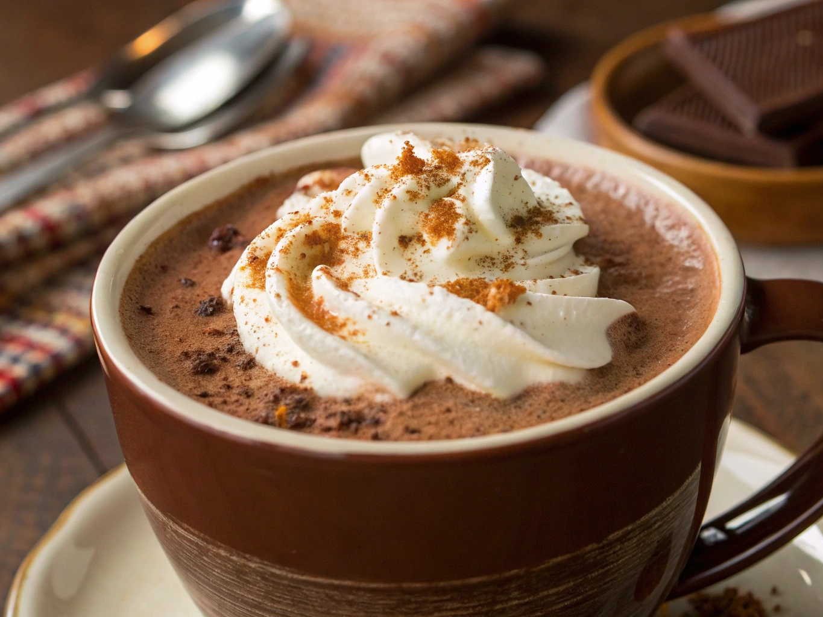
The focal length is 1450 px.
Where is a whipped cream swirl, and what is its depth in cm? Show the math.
Position in the image: (422, 276)
Edges: (225, 282), (628, 304)
Size in the image = √((628 - 225)² + (304 - 282)²) = 404 px
Actual size ≈ 5.8 cm
Depth = focal length × actual size / size in the image = 1450 × 5.8 / 404 = 20.8 cm
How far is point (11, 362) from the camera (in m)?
0.31
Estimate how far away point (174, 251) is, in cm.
22.9
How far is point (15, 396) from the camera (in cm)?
30.7
